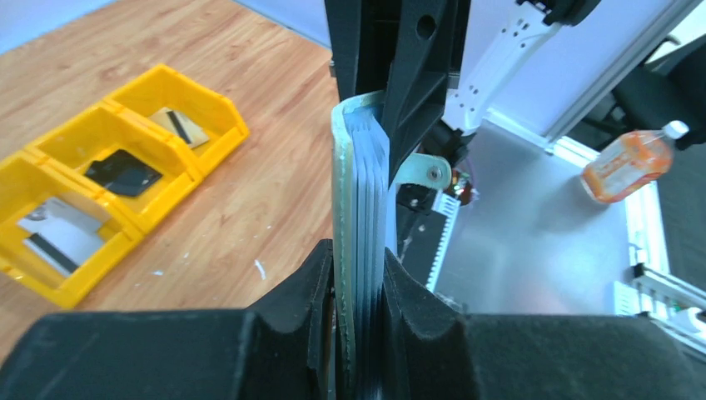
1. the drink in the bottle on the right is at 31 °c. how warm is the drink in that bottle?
31 °c
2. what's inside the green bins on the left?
the bins are actually yellow, and they hold a few flat black, white and grey items.
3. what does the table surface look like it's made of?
it looks like wood, or something with a wood-grain finish.
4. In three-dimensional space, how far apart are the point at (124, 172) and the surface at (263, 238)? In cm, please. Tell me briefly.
Roughly 23.8 cm in a straight line.
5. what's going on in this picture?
a black gripper is holding a folded, pale bluish item above a workspace with a wood-look surface, some open bins and a drink bottle in the background.
